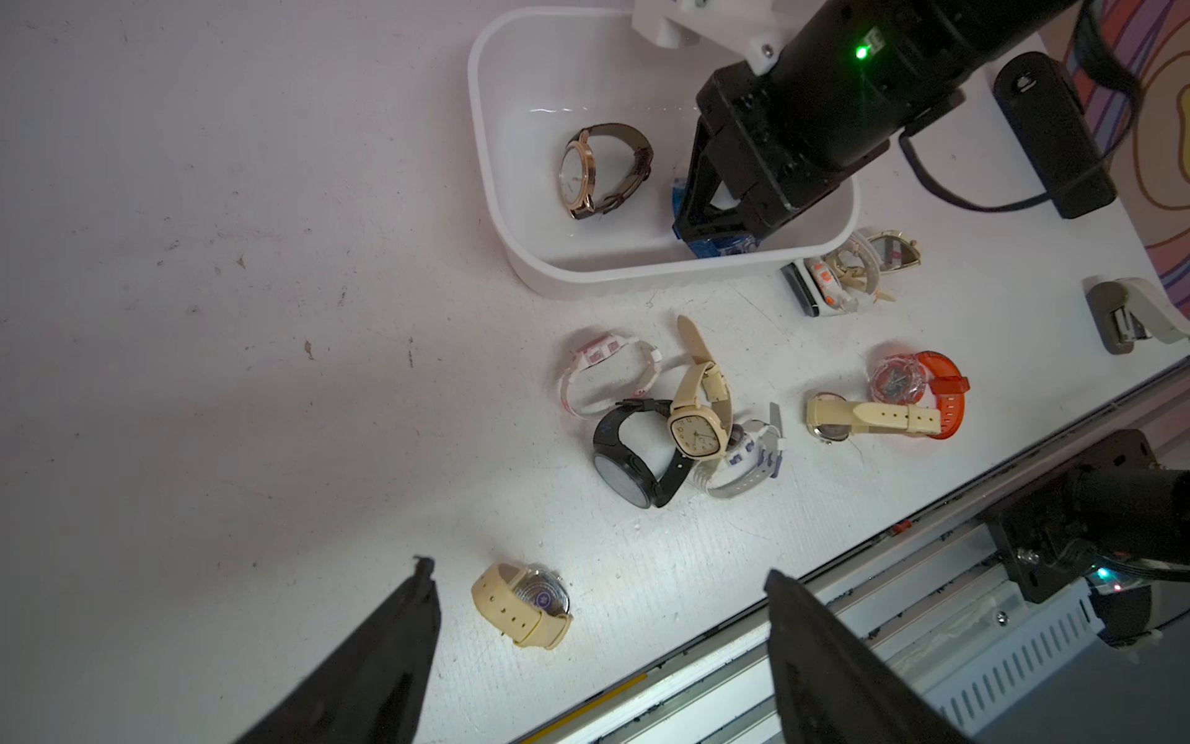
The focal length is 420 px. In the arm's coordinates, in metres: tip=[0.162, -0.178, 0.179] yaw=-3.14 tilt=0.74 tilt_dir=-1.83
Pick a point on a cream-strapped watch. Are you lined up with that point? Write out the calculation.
Cream-strapped watch: pixel (518, 618)
Where the gripper would land, going straight down: (532, 520)
Offset right in the picture ≈ -0.011 m
Offset up in the picture ≈ -0.031 m
Picture right, in the arm's axes = (cos(yaw), sin(yaw)) = (cos(-3.14), sin(-3.14)) = (-1.000, -0.002)
Picture up, in the arm's axes = (-sin(yaw), cos(yaw)) = (0.002, -1.000)
Move = offset right * picture right + offset up * picture up = -0.011 * (-1.000, -0.002) + (-0.031) * (0.002, -1.000) = (0.011, 0.031) m
Target = tip + move = (0.162, -0.178) + (0.011, 0.031) = (0.173, -0.147) m
Length of the move = sqrt(0.011^2 + 0.031^2) = 0.033 m
Lined up (within 0.02 m)? 0.033 >= 0.02, so no
